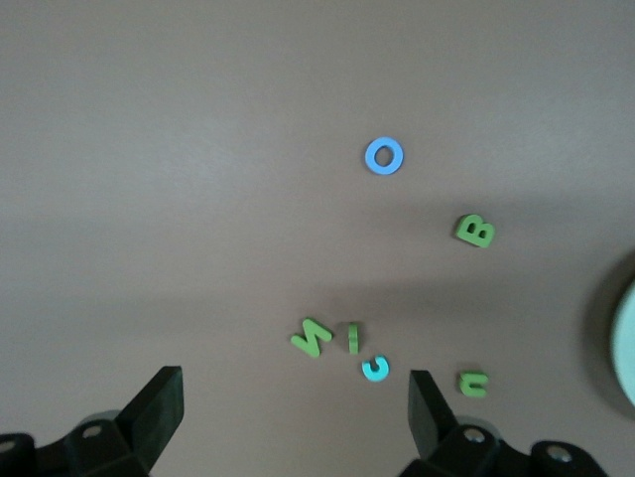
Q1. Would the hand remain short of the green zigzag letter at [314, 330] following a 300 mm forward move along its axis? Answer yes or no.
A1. no

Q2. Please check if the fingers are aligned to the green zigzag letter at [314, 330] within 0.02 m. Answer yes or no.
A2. no

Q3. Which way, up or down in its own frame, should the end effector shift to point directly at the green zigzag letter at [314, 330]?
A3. down

